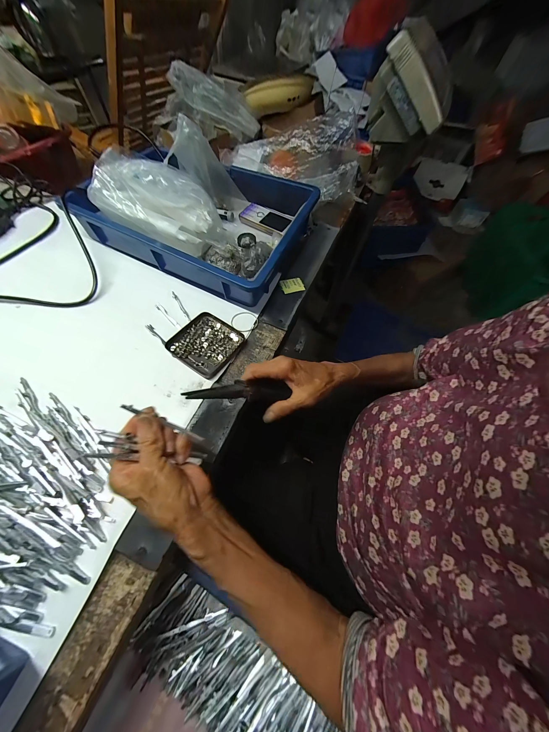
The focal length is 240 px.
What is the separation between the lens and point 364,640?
19.8 centimetres

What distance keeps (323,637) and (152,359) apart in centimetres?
38.1

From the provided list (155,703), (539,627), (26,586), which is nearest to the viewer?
(539,627)

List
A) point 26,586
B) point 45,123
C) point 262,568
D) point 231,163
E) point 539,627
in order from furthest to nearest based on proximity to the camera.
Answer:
1. point 45,123
2. point 231,163
3. point 26,586
4. point 262,568
5. point 539,627

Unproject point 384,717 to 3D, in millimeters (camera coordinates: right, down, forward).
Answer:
(73, 235, 158)

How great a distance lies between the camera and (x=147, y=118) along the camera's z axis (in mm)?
1150

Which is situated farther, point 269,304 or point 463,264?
point 463,264

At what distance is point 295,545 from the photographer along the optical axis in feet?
1.301

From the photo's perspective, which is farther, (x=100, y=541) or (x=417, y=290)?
(x=417, y=290)

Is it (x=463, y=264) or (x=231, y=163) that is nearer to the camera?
(x=231, y=163)

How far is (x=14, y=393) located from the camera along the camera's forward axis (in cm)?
33.9

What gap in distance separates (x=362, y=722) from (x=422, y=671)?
6.2 cm

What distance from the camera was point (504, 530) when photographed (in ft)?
0.506

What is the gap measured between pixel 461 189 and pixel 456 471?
2341mm

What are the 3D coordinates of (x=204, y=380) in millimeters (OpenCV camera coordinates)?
(-107, 22, 362)

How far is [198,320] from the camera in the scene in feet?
1.353

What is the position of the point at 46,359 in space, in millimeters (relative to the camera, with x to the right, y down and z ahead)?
(-358, -10, 371)

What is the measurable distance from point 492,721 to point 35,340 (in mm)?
614

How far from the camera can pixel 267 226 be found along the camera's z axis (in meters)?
0.513

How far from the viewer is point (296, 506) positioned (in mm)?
441

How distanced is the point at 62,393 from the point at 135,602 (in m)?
0.280

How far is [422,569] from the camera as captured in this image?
197 mm

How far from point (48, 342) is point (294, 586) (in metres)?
0.488
